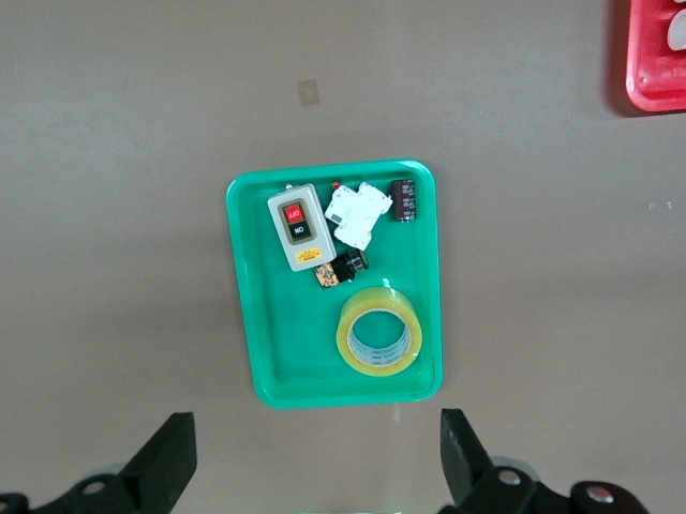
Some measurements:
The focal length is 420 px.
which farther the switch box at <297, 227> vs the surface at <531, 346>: the surface at <531, 346>
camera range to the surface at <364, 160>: 53.2 cm
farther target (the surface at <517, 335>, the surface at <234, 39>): the surface at <517, 335>
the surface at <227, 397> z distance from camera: 62.1 cm
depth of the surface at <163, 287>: 58.1 cm
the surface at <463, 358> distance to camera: 59.6 cm
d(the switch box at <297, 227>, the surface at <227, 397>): 29.7 cm
